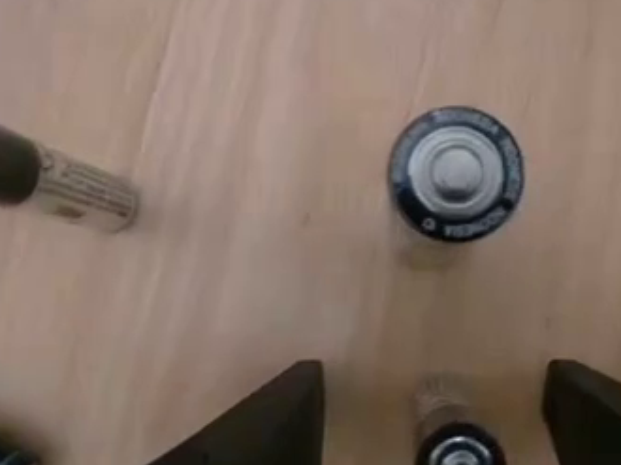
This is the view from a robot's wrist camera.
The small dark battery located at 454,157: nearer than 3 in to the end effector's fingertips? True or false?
true
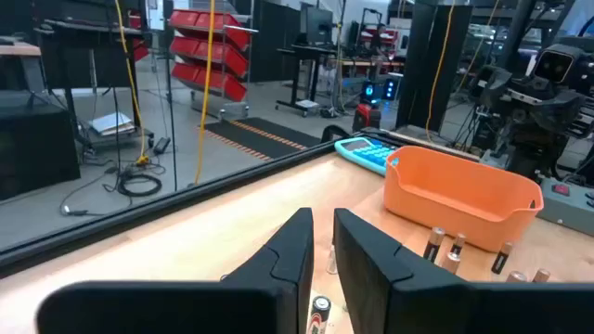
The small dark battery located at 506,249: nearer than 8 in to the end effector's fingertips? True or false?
false
